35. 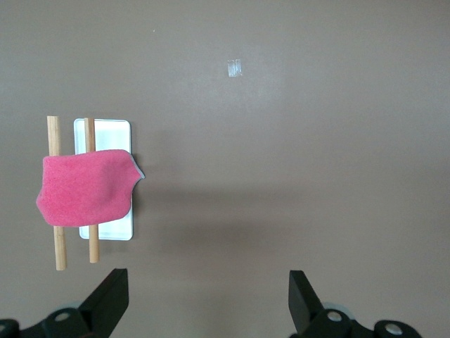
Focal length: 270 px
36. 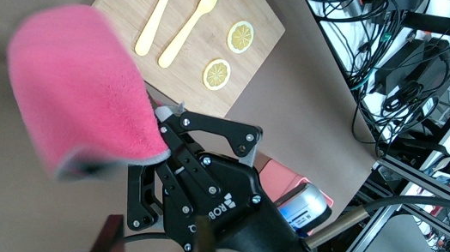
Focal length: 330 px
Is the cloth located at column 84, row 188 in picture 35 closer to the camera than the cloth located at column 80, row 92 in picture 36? no
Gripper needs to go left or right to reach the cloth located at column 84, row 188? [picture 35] left
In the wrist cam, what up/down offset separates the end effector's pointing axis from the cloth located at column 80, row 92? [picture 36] 67 mm up
